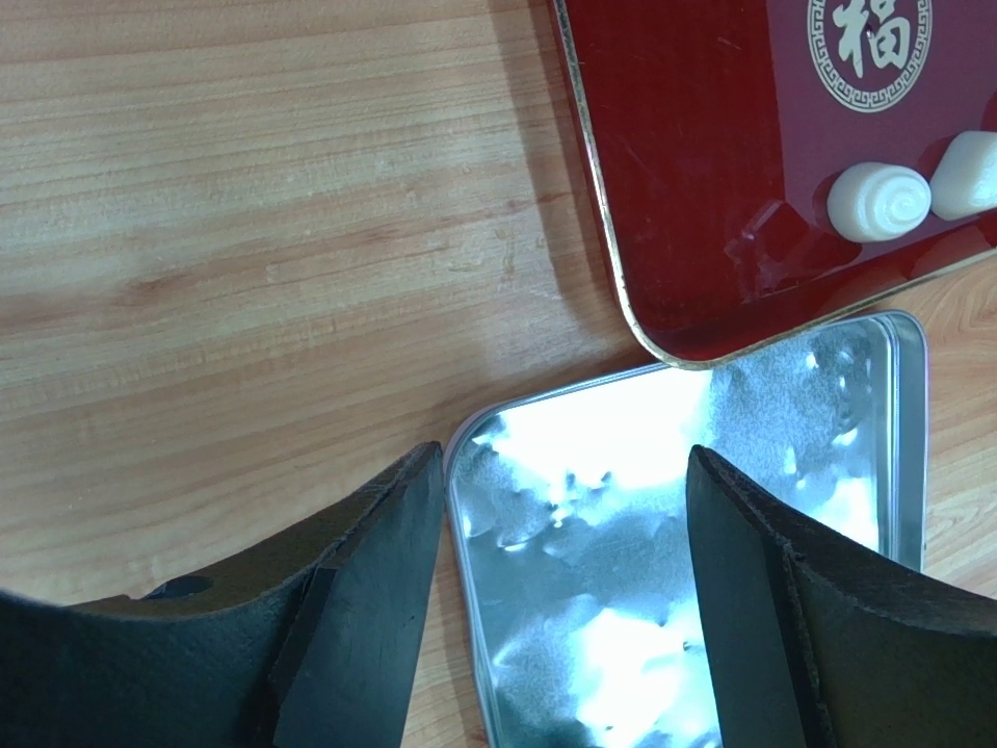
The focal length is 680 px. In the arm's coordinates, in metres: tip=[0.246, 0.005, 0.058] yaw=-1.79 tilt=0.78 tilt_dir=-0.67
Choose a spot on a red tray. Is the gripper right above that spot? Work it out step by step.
Red tray: at (706, 188)
Spot straight below the gripper: (498, 416)
Offset right in the image ~ 0.067 m
Offset up in the image ~ 0.066 m
Image right, in the arm's axes = (cos(yaw), sin(yaw)) = (cos(-1.79), sin(-1.79)) = (-0.217, -0.976)
Image up, in the arm's axes = (-sin(yaw), cos(yaw)) = (0.976, -0.217)
Move = offset right * image right + offset up * image up = 0.067 * (-0.217, -0.976) + 0.066 * (0.976, -0.217) = (0.050, -0.080) m
Target = tip + move = (0.246, 0.005) + (0.050, -0.080) = (0.296, -0.075) m
Length of the move = sqrt(0.050**2 + (-0.080)**2) = 0.094 m
Lined up (within 0.02 m)? 0.094 >= 0.02, so no
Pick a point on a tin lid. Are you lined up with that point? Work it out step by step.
Tin lid: at (769, 407)
Spot straight below the gripper: (498, 416)
Offset right in the image ~ 0.100 m
Offset up in the image ~ -0.006 m
Image right, in the arm's axes = (cos(yaw), sin(yaw)) = (cos(-1.79), sin(-1.79)) = (-0.217, -0.976)
Image up, in the arm's axes = (-sin(yaw), cos(yaw)) = (0.976, -0.217)
Move = offset right * image right + offset up * image up = 0.100 * (-0.217, -0.976) + (-0.006) * (0.976, -0.217) = (-0.028, -0.096) m
Target = tip + move = (0.246, 0.005) + (-0.028, -0.096) = (0.218, -0.091) m
Length of the move = sqrt((-0.028)**2 + (-0.096)**2) = 0.100 m
Lined up (within 0.02 m)? 0.100 >= 0.02, so no
